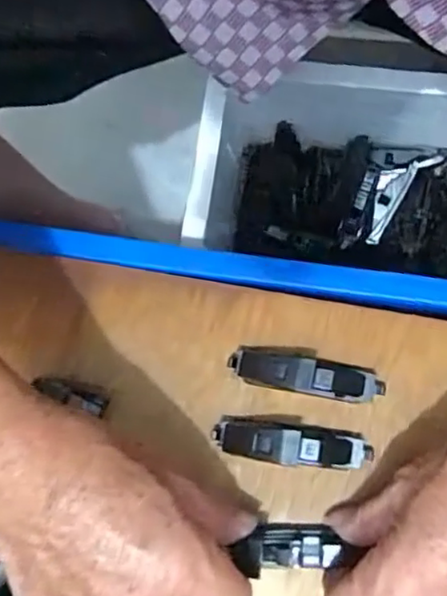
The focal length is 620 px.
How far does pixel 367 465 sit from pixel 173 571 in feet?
0.400

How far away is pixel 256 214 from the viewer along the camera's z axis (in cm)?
58.5

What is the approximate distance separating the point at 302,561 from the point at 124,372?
14.1cm

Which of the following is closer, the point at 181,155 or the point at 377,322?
the point at 377,322

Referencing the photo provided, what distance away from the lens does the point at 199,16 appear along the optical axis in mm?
373

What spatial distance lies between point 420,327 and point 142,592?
190 mm

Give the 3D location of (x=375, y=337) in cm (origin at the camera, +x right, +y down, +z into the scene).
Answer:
(8.6, 2.2, 34.0)

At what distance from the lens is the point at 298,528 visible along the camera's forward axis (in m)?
0.320

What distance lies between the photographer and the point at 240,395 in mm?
345

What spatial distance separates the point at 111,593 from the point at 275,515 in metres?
0.104

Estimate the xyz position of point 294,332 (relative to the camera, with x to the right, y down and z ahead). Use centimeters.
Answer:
(4.2, 1.9, 35.1)

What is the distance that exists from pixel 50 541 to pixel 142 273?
0.157 m

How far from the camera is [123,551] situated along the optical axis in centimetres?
25.2

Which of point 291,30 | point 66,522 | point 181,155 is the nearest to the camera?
point 66,522

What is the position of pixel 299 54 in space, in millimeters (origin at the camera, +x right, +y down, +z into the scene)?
(49, -154, 388)

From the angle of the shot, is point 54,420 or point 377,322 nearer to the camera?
point 54,420

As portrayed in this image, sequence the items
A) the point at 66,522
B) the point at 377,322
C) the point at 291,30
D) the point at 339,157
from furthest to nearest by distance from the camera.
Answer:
the point at 339,157 > the point at 291,30 > the point at 377,322 > the point at 66,522

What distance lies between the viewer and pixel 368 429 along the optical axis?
32.9 centimetres

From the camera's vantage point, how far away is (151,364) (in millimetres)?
359

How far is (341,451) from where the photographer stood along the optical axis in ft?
1.049

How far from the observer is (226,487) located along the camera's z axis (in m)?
0.339

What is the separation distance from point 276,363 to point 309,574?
10.9 centimetres
